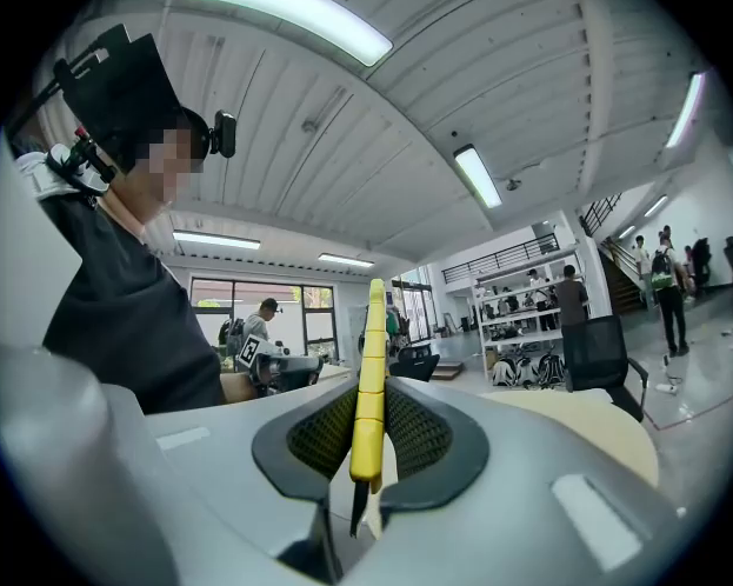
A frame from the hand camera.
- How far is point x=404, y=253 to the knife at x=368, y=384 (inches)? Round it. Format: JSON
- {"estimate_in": 164}
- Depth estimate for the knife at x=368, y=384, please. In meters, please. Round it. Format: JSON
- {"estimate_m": 0.10}
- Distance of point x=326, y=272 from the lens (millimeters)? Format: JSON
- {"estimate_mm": 4810}
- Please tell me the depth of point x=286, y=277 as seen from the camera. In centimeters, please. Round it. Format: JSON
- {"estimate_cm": 416}
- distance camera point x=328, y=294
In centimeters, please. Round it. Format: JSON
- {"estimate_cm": 509}
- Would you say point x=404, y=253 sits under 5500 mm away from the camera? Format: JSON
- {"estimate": true}
